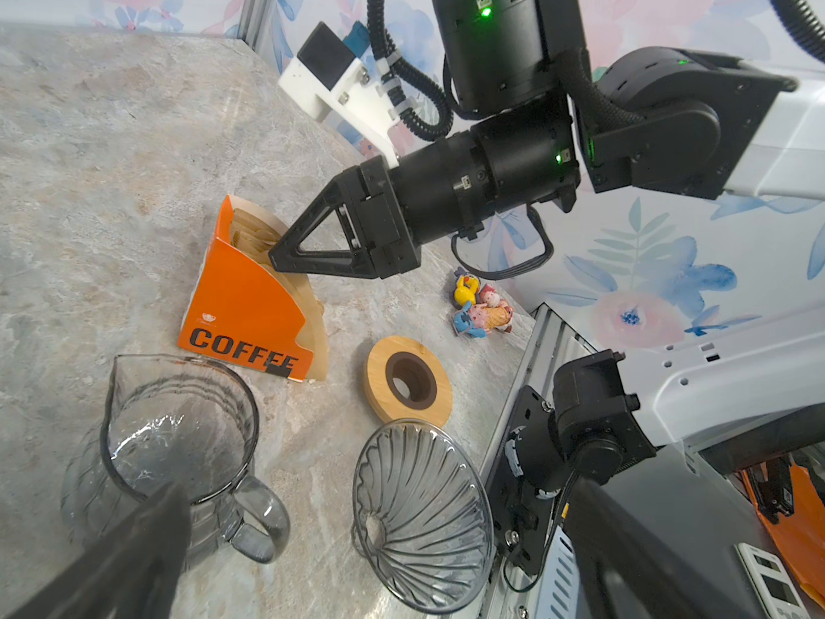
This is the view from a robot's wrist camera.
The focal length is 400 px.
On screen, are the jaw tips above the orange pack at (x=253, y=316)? no
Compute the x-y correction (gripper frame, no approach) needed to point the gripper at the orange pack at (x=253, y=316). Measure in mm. 100 to the left, 81 down
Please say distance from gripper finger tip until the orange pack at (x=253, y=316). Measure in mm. 244
